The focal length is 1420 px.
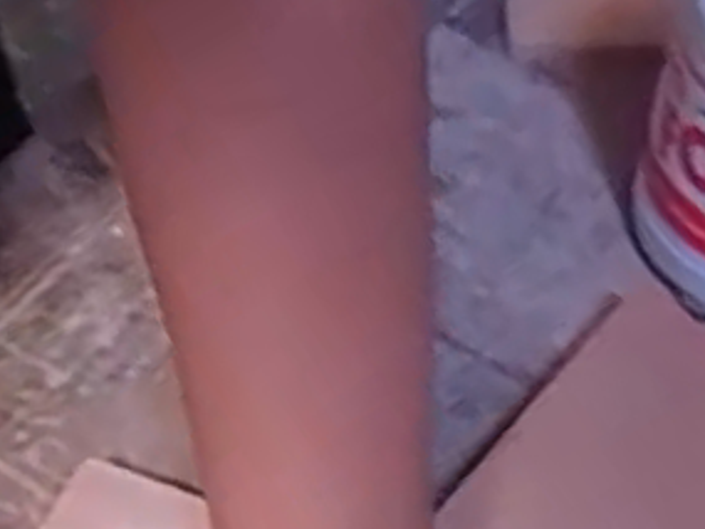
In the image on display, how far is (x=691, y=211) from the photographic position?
1.579 ft

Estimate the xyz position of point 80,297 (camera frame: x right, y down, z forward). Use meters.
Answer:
(-0.098, 0.013, 0.524)

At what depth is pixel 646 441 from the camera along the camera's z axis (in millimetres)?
454

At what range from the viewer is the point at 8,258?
0.536m

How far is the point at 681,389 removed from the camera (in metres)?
0.469

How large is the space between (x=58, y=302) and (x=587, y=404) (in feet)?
0.642

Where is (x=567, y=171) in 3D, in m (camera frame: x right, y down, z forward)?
(0.085, -0.036, 0.556)

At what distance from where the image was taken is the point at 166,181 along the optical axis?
322 mm

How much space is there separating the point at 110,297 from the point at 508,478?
0.547 ft

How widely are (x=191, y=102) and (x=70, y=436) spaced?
0.212m

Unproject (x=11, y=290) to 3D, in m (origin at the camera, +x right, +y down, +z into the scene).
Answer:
(-0.122, 0.010, 0.527)

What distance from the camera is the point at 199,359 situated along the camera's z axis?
1.102ft

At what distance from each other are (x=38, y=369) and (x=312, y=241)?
22.4 centimetres

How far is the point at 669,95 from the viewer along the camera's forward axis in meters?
0.468

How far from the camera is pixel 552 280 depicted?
52.8cm

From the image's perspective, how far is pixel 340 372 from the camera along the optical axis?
325 mm

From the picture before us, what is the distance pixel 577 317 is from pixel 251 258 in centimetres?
22.6
